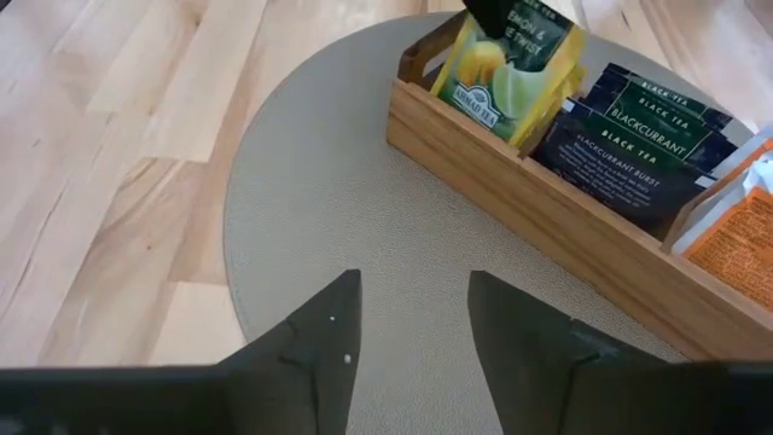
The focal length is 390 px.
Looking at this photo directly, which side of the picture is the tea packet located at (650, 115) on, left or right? right
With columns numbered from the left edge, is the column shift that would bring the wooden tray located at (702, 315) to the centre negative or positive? negative
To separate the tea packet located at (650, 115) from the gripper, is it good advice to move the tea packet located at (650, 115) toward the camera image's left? no
